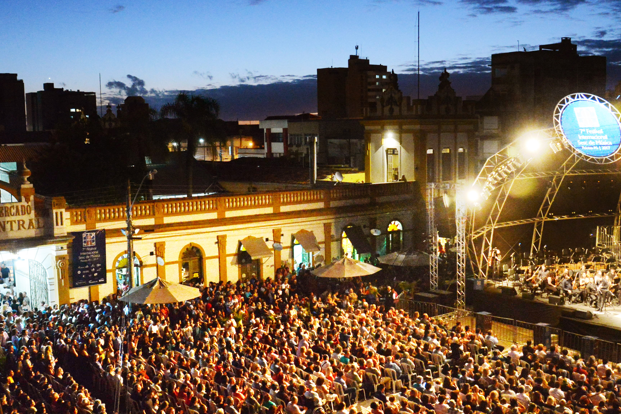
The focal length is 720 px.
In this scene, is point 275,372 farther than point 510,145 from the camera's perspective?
No

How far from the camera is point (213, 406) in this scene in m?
16.5

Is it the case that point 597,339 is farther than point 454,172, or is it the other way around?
point 454,172

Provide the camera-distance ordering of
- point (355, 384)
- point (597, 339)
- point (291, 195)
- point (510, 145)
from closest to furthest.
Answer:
point (355, 384)
point (597, 339)
point (510, 145)
point (291, 195)

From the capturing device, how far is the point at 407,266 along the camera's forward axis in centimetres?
3335

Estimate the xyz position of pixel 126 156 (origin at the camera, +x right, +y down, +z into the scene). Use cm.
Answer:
(-1204, -333, 4753)

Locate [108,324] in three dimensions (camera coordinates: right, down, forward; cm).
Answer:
(-675, 396, 2422)

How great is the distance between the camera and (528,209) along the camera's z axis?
3863cm

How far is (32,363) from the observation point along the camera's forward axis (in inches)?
785

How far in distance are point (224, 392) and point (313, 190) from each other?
18452 millimetres

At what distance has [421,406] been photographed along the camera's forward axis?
52.8ft

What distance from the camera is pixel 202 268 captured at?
3110 cm

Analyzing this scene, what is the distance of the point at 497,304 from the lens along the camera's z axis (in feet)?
95.7

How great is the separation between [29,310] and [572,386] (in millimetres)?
18506

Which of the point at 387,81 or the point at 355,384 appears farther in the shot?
the point at 387,81

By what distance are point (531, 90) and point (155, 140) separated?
103ft

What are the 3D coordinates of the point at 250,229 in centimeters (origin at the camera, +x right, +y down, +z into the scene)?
(-272, 103, 3256)

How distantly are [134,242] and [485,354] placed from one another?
14811mm

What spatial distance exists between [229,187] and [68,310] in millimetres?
27659

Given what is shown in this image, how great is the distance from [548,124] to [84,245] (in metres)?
37.6

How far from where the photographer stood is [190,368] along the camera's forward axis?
1913cm

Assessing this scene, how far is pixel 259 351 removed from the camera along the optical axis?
20.3 meters

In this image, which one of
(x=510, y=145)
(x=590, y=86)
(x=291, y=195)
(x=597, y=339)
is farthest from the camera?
(x=590, y=86)
